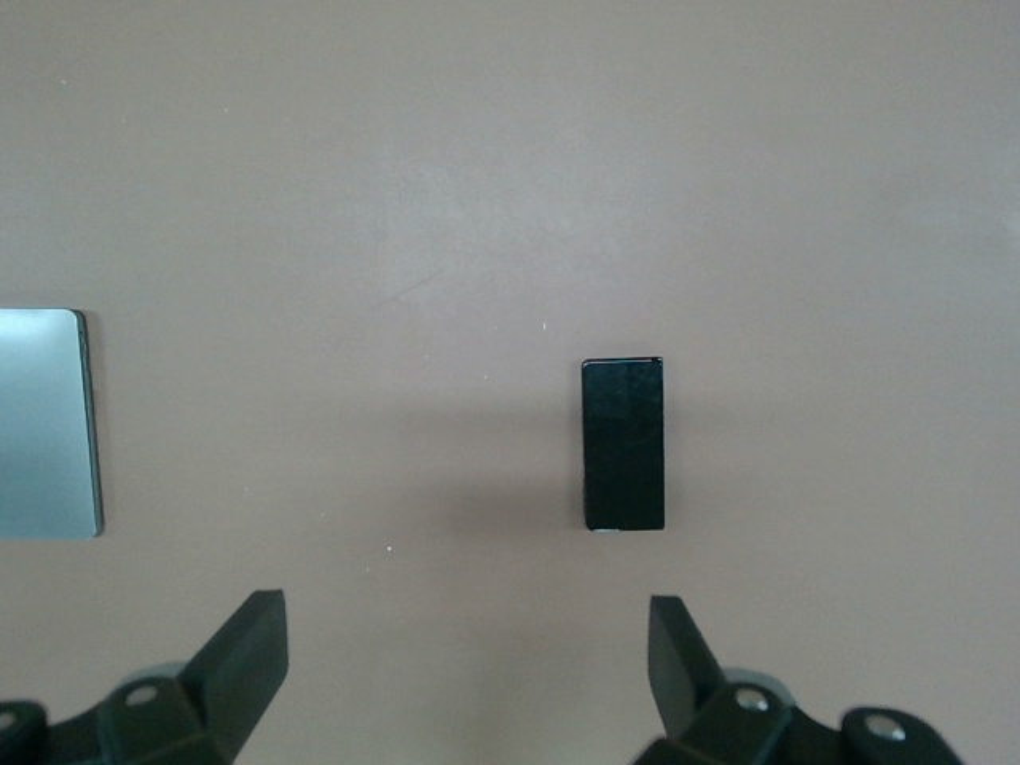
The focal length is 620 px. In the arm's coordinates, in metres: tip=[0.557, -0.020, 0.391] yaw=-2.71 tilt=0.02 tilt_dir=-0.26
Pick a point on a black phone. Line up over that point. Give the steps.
Black phone: at (623, 442)
Where the gripper would land: (505, 406)
Offset right in the picture ≈ 0.106 m
Offset up in the picture ≈ -0.032 m
Picture right, in the arm's axes = (cos(yaw), sin(yaw)) = (cos(-2.71), sin(-2.71)) = (-0.908, -0.418)
Picture up, in the arm's axes = (-sin(yaw), cos(yaw)) = (0.418, -0.908)
Move = offset right × picture right + offset up × picture up = 0.106 × (-0.908, -0.418) + (-0.032) × (0.418, -0.908) = (-0.110, -0.015) m
Target = tip + move = (0.557, -0.020) + (-0.110, -0.015) = (0.447, -0.035) m
Length of the move = √((-0.110)² + (-0.015)²) = 0.111 m
Lined up to begin with (within 0.02 m)? 0.111 ≥ 0.02, so no
